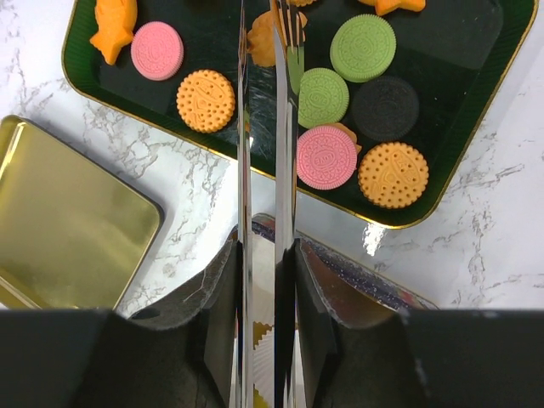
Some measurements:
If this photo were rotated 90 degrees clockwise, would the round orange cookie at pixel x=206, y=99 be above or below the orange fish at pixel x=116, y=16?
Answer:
below
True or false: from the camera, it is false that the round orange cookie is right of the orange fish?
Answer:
false
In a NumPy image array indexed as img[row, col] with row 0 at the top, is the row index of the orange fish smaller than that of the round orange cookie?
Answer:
yes
